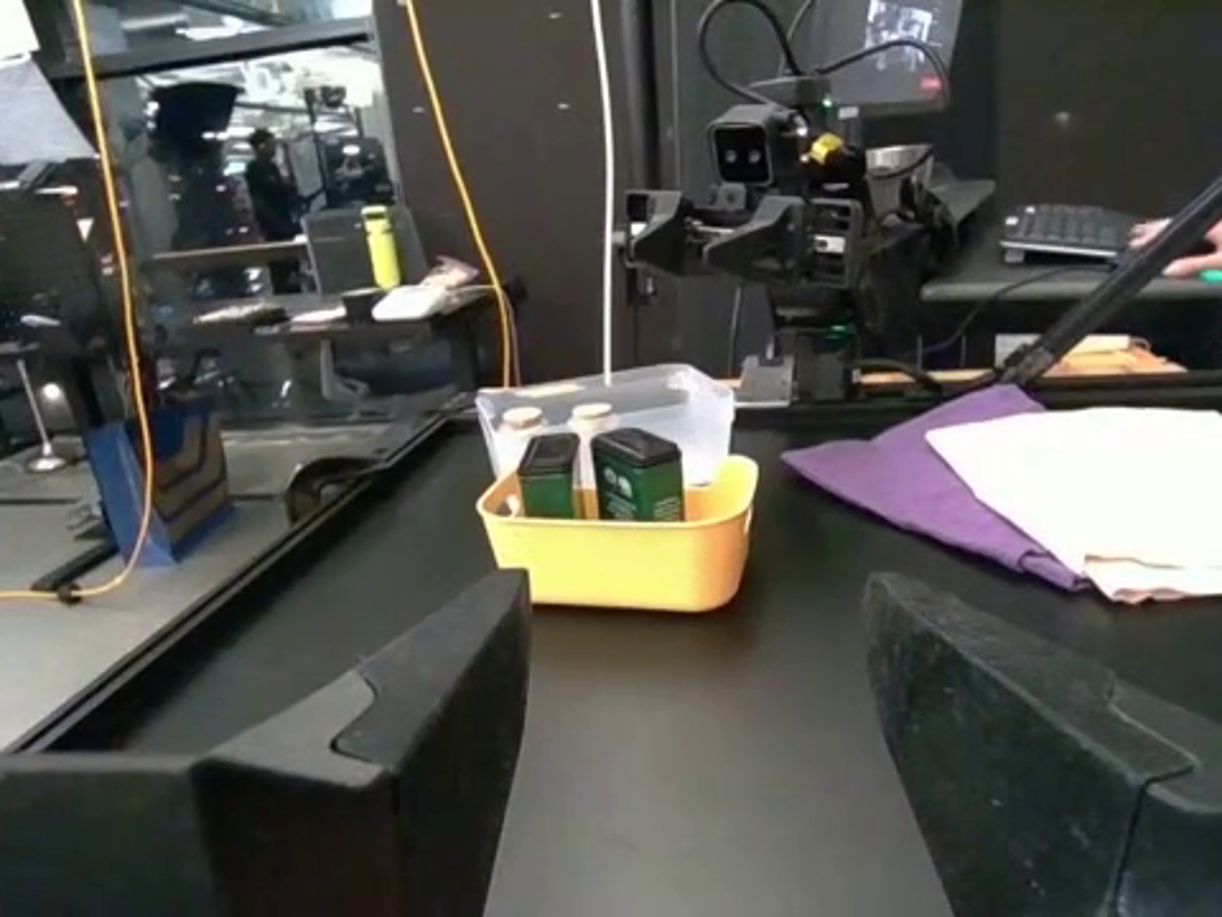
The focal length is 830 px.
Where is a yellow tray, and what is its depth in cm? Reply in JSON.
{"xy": [609, 564], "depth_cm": 44.9}
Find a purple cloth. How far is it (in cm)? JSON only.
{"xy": [887, 472], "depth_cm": 60.3}
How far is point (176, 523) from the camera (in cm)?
284.8
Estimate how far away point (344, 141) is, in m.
3.44
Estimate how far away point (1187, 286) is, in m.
0.91
